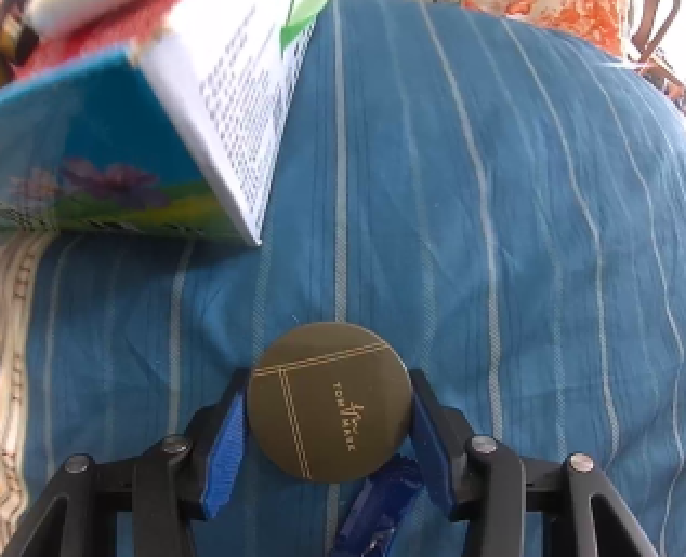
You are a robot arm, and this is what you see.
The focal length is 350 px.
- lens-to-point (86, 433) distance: 0.119 meters
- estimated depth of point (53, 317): 0.138 meters
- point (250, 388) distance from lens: 0.099 meters
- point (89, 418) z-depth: 0.122 meters
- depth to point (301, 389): 0.098 meters
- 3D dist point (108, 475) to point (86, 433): 0.091 meters
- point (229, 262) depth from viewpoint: 0.150 meters
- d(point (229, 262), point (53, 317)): 0.110 meters
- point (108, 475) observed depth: 0.059 meters
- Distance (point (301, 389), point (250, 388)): 0.016 meters
